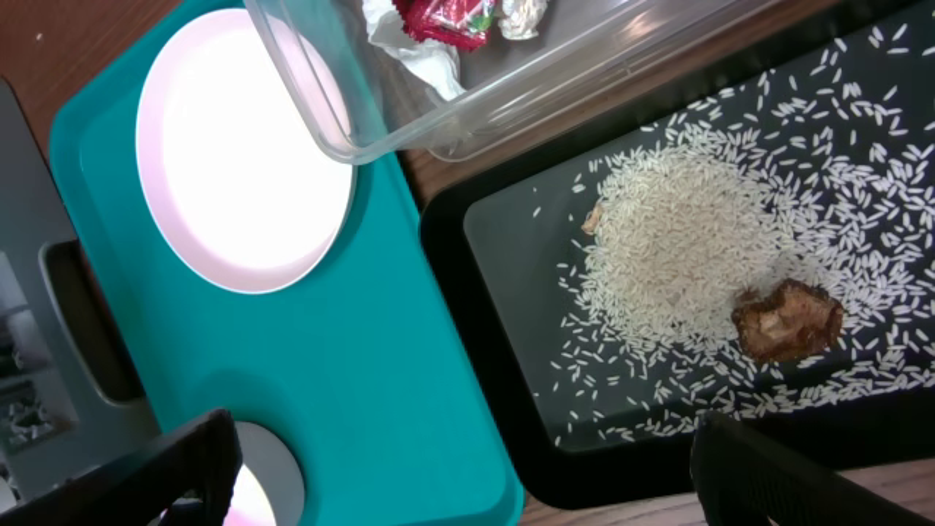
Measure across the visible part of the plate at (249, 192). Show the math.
Actual size ≈ 18.3 cm
Edges: (158, 55), (306, 273)
Size in pixels = √((306 - 158)² + (273 - 55)²) = 263 px
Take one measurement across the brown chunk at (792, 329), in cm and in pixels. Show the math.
Actual size ≈ 3.5 cm
Edges: (779, 285), (801, 357)
Size in pixels = √((801 - 779)² + (357 - 285)²) = 75 px
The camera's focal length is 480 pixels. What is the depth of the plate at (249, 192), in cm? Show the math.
Distance = focal length · actual size / size in pixels = 480 · 18.3 / 263 = 33.4 cm
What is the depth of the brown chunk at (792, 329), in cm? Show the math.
Distance = focal length · actual size / size in pixels = 480 · 3.5 / 75 = 22.4 cm
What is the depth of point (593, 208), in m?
0.262
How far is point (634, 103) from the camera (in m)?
0.235
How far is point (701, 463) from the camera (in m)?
0.091
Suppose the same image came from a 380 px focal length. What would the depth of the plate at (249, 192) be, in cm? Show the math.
Distance = focal length · actual size / size in pixels = 380 · 18.3 / 263 = 26.4 cm
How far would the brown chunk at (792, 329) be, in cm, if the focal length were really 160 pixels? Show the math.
Distance = focal length · actual size / size in pixels = 160 · 3.5 / 75 = 7.5 cm
